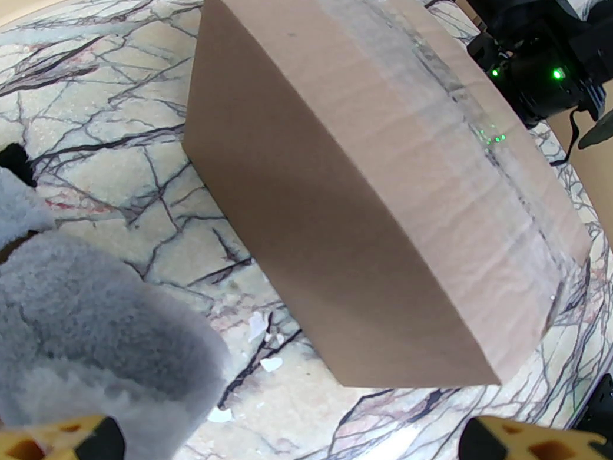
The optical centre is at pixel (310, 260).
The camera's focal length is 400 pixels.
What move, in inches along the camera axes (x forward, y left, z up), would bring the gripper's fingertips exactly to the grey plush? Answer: (1.4, 3.1, 0.5)
